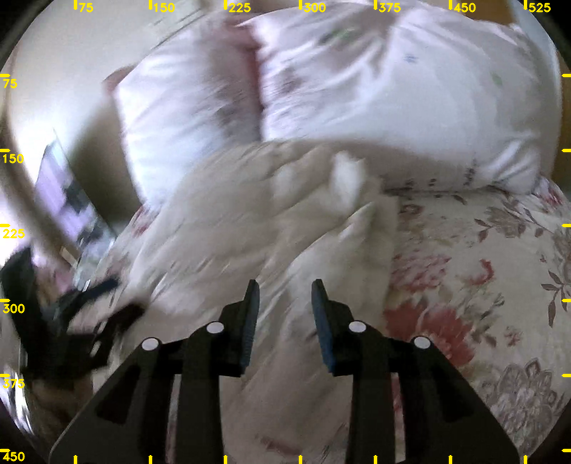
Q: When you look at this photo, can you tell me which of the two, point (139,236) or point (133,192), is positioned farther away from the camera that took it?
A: point (133,192)
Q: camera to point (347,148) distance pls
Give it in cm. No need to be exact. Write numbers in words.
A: twenty-eight centimetres
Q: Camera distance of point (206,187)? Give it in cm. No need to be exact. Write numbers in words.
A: twenty-two centimetres
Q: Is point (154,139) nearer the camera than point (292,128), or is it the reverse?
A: point (292,128)
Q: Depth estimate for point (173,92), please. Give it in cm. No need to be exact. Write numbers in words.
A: thirty-one centimetres
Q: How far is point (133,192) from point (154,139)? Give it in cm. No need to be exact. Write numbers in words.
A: forty-five centimetres
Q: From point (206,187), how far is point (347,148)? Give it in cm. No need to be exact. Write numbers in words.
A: nineteen centimetres
